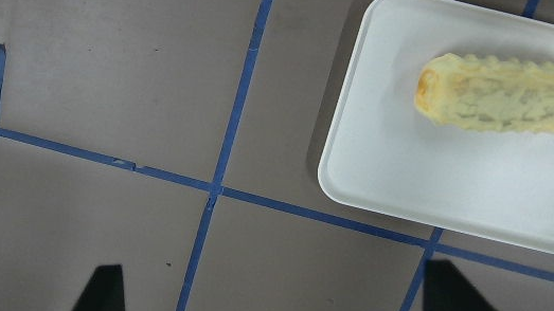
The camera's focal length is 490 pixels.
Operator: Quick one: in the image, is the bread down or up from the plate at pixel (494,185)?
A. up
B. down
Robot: A
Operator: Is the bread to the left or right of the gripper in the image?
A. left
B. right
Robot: B
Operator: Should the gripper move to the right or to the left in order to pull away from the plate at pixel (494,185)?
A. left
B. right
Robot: A
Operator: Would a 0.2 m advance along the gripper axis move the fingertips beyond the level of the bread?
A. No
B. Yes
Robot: A
